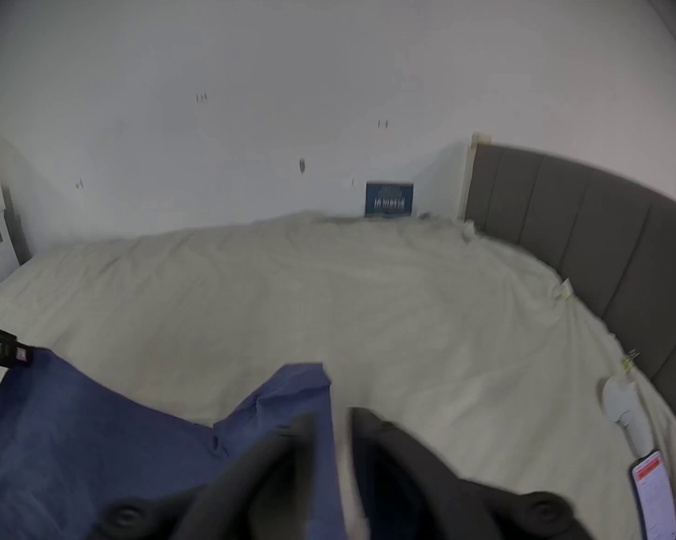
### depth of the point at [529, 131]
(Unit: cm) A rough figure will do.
approximately 83 centimeters

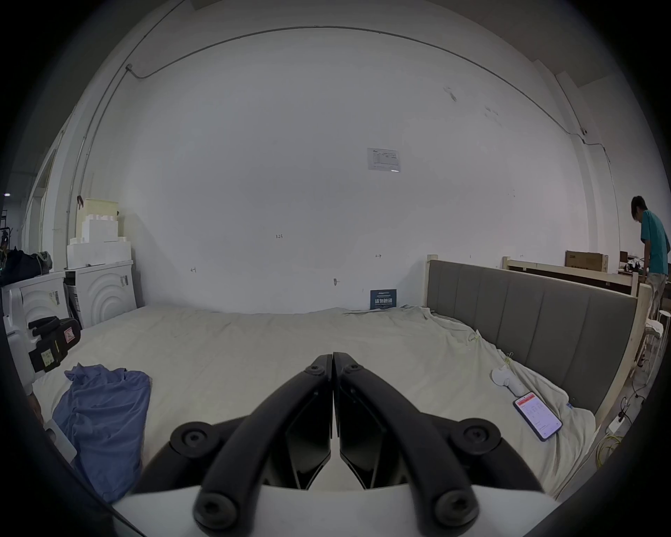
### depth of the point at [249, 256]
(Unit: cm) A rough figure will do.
approximately 118 centimeters

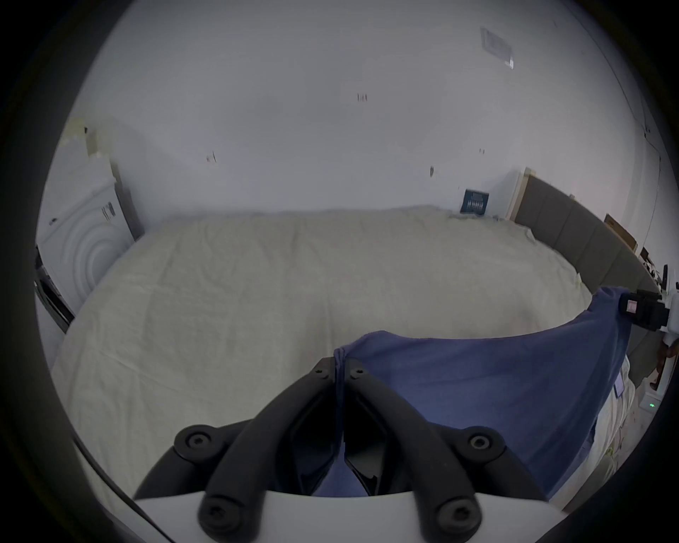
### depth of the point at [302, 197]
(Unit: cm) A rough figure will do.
approximately 83 centimeters

